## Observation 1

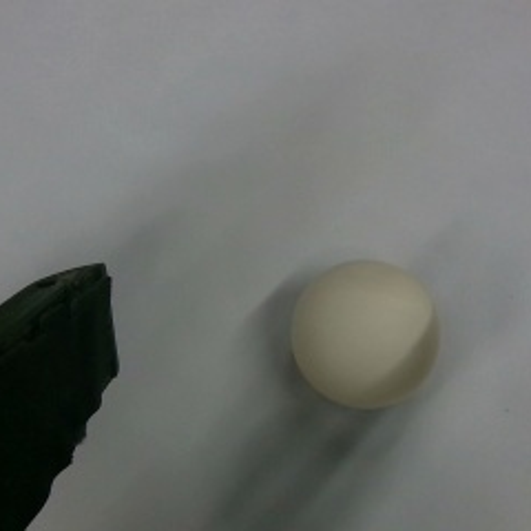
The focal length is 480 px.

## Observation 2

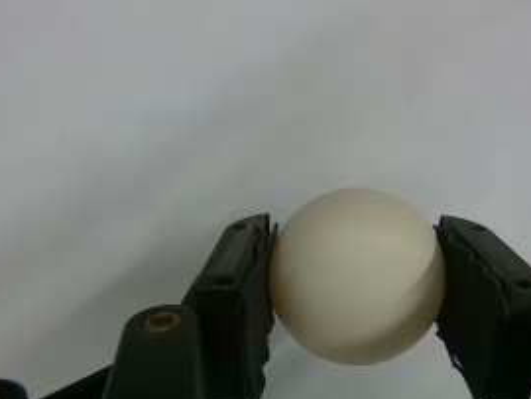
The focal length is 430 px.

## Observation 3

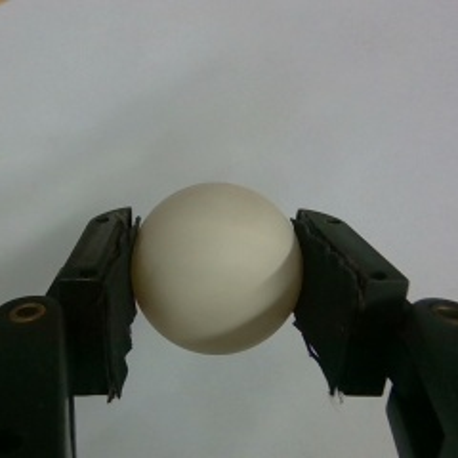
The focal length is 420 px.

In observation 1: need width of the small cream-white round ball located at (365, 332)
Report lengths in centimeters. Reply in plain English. I'd estimate 3.8 centimeters.
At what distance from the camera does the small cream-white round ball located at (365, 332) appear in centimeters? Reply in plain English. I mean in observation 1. Maybe 11.6 centimeters.
